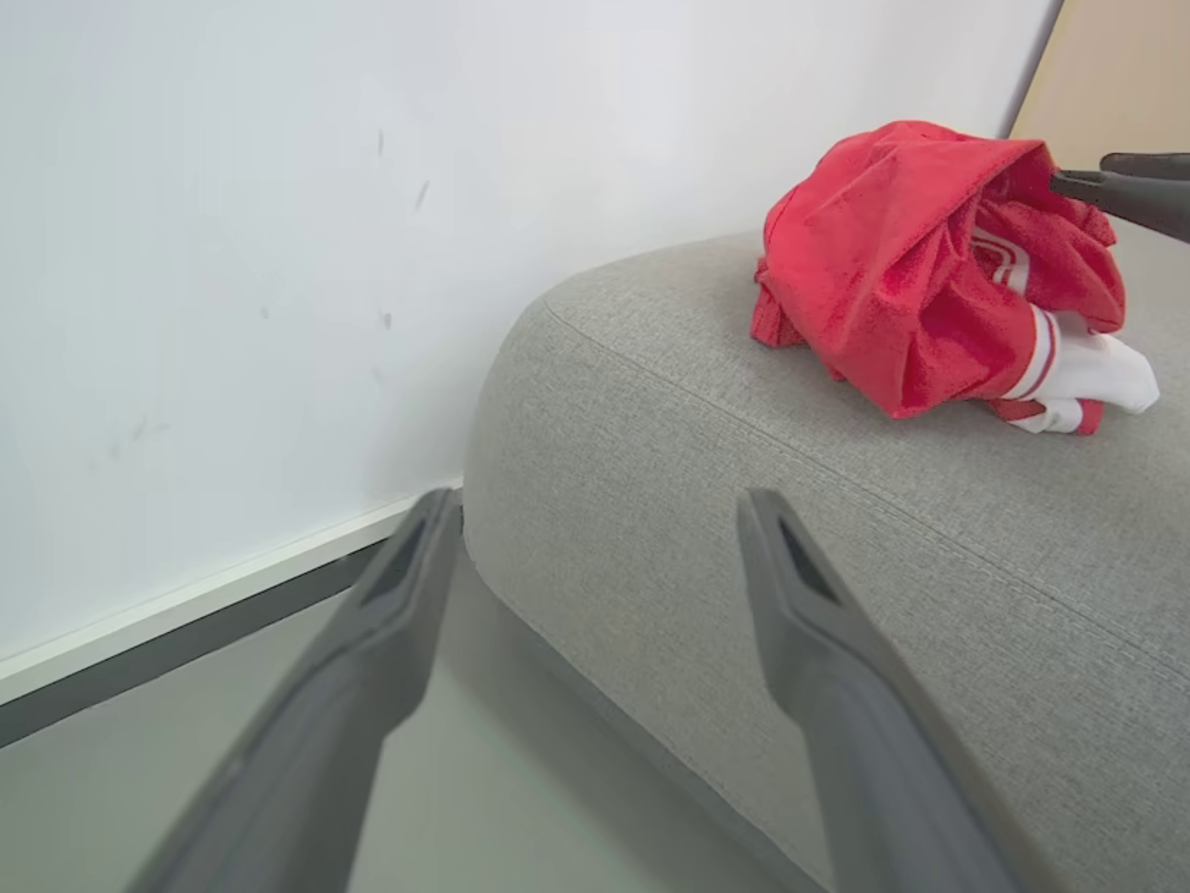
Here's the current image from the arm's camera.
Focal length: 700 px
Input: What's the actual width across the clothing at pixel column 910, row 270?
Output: Just about 17.6 cm.
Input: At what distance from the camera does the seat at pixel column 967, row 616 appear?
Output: It's about 30.5 cm away.
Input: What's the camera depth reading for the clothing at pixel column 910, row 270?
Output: The camera is 31.4 cm from the clothing at pixel column 910, row 270.
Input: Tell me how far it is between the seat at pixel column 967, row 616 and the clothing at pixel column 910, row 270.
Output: Around 15.8 cm, point to point.
